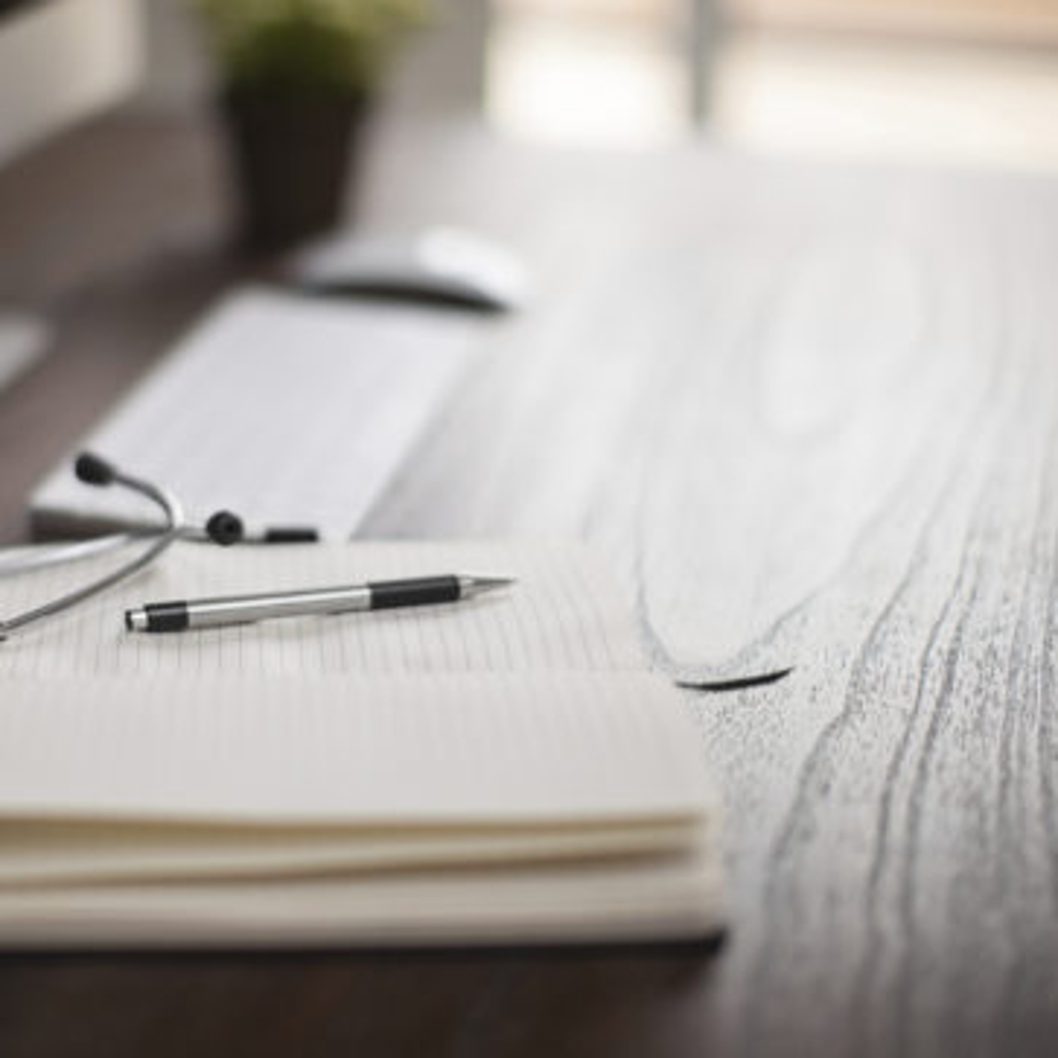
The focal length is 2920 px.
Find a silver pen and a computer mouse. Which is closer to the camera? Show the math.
Silver pen: at (307, 601), depth: about 95.9 cm
Computer mouse: at (418, 269), depth: about 130.8 cm
Comparison: 95.9 < 130.8
Closer to the camera: silver pen
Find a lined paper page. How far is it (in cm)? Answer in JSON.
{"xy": [313, 750], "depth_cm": 86.3}
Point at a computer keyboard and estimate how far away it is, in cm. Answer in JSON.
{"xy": [278, 412], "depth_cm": 116.1}
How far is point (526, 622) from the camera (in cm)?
95.9
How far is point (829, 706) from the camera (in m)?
0.94
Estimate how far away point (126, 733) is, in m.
0.87
